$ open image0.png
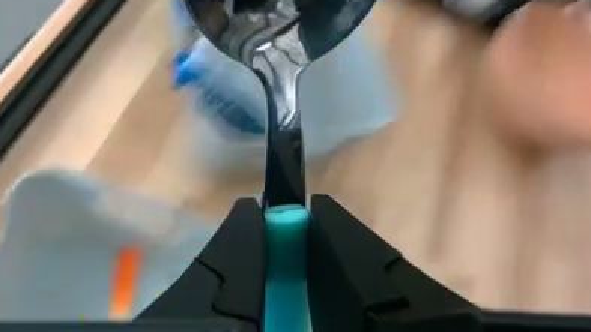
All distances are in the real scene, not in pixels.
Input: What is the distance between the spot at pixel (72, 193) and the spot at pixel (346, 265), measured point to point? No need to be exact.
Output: Approximately 28 centimetres.
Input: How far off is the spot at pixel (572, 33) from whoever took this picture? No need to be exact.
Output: Roughly 51 centimetres.
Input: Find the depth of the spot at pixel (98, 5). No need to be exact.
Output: The spot at pixel (98, 5) sits about 39 centimetres away.
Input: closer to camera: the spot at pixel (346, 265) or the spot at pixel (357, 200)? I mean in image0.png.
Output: The spot at pixel (346, 265), it seems.
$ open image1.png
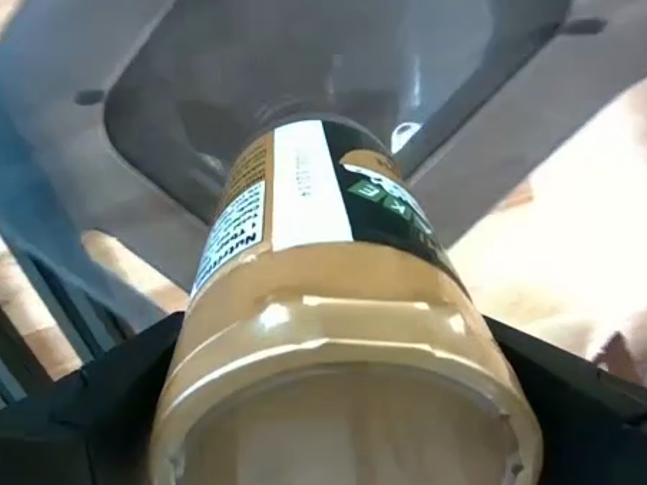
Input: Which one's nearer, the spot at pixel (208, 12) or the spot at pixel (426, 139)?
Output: I'd say the spot at pixel (208, 12).
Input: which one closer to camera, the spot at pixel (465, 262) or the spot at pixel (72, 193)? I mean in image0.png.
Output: That would be the spot at pixel (72, 193).
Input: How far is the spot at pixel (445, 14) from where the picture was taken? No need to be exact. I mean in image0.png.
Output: Close to 54 centimetres.
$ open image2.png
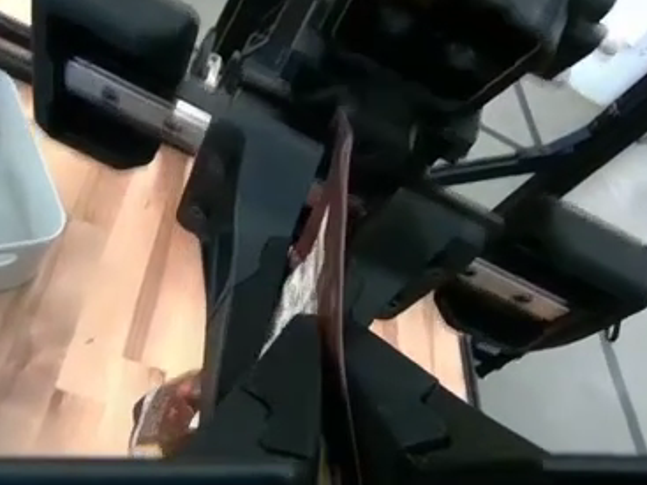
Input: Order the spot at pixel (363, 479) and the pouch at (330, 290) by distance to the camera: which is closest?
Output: The closer one is the spot at pixel (363, 479).
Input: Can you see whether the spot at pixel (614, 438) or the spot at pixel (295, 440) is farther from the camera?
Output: Farther: the spot at pixel (614, 438)
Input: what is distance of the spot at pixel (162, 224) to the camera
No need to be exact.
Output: 60 centimetres from the camera.
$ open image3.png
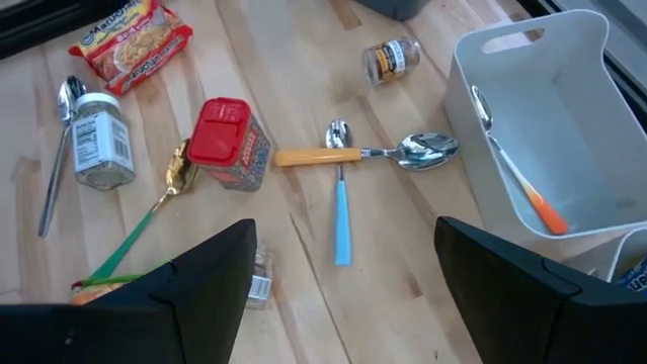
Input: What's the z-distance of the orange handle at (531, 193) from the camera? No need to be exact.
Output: About 32 centimetres.
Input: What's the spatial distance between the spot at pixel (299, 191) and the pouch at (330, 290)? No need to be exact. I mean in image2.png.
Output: About 5 centimetres, straight-line.
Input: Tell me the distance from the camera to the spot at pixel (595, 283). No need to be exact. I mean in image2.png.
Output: Close to 17 centimetres.
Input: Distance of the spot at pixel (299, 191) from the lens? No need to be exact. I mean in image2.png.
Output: 14 centimetres.
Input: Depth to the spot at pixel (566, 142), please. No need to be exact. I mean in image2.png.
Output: The depth is 68 centimetres.
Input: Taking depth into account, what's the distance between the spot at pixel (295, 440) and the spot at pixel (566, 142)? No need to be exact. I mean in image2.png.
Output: Roughly 69 centimetres in a straight line.
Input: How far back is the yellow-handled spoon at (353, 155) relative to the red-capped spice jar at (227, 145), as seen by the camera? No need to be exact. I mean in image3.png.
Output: The gap is 6 centimetres.
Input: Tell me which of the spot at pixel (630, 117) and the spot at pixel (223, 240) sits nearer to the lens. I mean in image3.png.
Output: The closer one is the spot at pixel (223, 240).
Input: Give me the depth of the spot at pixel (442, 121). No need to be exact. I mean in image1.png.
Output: The depth is 20 centimetres.
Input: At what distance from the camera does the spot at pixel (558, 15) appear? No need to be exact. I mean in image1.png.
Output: About 19 centimetres.
